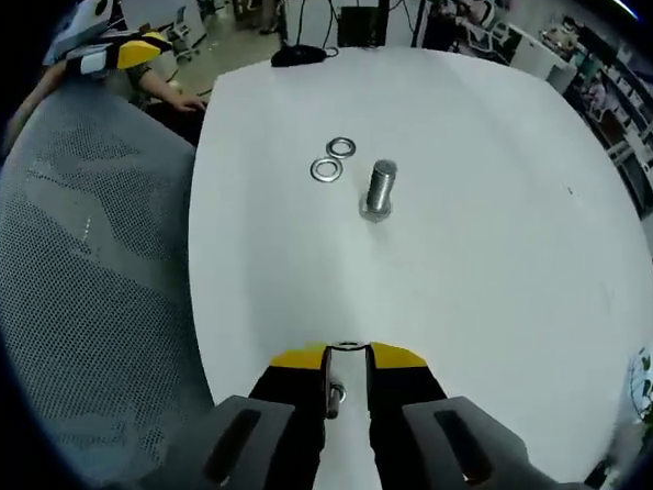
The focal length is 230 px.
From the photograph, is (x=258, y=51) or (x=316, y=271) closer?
(x=316, y=271)

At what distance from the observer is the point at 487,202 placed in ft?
0.778

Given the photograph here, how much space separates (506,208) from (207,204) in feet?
1.246

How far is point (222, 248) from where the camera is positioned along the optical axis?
9.11 inches

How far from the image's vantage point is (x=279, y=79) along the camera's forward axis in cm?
35.5

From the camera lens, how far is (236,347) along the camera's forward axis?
194 mm

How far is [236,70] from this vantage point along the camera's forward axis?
15.48 inches

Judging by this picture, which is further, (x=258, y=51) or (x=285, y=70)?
(x=258, y=51)

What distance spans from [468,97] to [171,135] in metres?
0.527

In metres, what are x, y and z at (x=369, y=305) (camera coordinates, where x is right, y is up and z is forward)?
(0.039, -0.056, 0.204)

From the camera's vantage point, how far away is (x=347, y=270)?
217mm

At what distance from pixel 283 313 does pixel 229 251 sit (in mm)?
88

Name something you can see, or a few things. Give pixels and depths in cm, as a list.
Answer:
- washer [337,391]: 17.3 cm

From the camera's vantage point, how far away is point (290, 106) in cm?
31.5

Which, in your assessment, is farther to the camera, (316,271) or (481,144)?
(481,144)

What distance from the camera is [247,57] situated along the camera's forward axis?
1946 millimetres

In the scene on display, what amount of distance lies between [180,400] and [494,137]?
562mm

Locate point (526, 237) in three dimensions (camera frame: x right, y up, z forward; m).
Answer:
(0.257, 0.008, 0.217)
